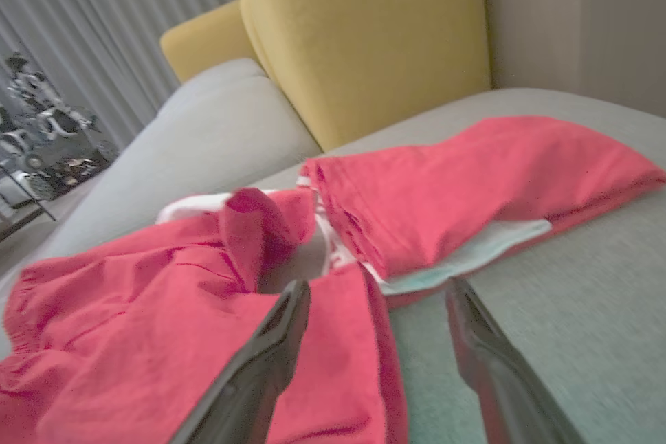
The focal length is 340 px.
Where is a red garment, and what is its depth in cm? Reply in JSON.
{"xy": [414, 198], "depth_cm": 21.8}
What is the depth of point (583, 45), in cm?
41.2
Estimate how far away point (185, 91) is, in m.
1.843
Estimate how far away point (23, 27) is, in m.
2.486
